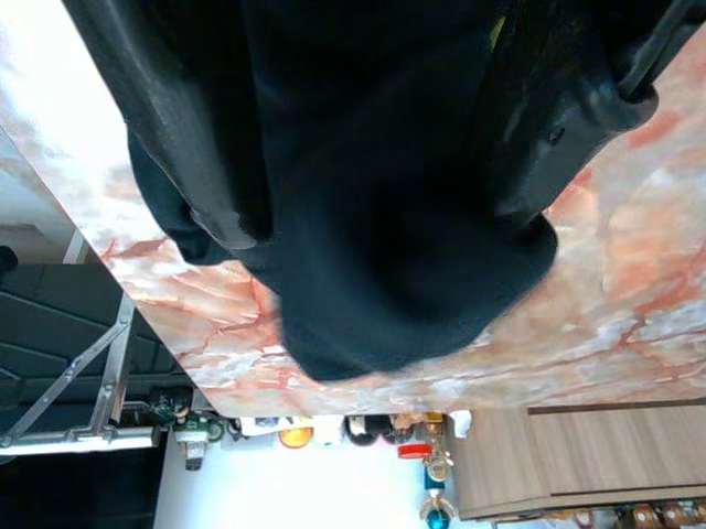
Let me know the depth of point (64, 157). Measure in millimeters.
202 millimeters
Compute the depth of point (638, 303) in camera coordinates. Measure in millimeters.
409 millimeters
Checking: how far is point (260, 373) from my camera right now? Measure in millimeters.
518 millimeters
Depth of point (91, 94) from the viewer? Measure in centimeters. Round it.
17 centimeters
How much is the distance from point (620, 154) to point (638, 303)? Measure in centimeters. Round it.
24 centimeters
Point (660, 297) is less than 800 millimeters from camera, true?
yes
